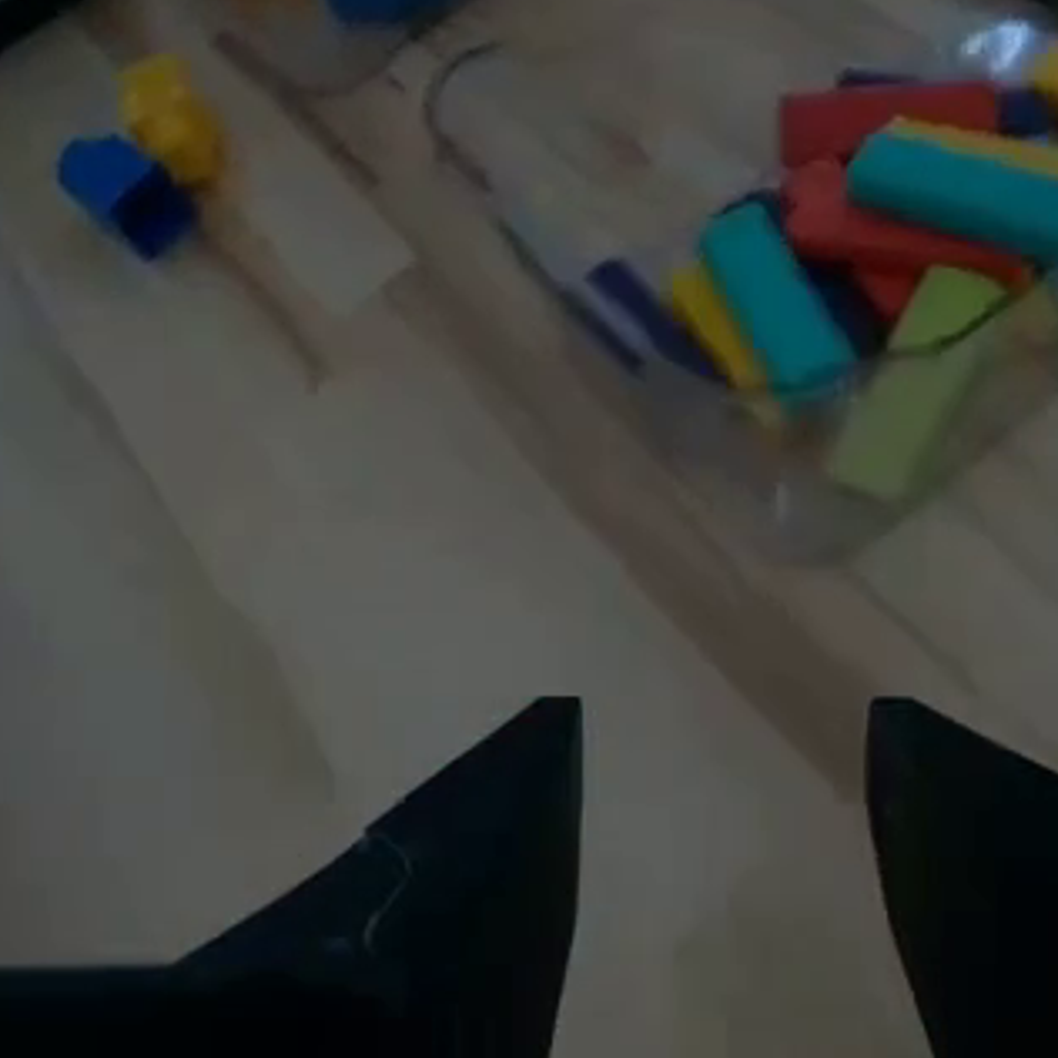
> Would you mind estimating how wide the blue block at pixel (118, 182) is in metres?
0.034 metres
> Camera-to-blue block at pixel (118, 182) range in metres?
0.447 metres
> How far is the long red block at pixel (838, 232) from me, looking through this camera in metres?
0.354 metres
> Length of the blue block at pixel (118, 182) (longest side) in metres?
0.057 metres
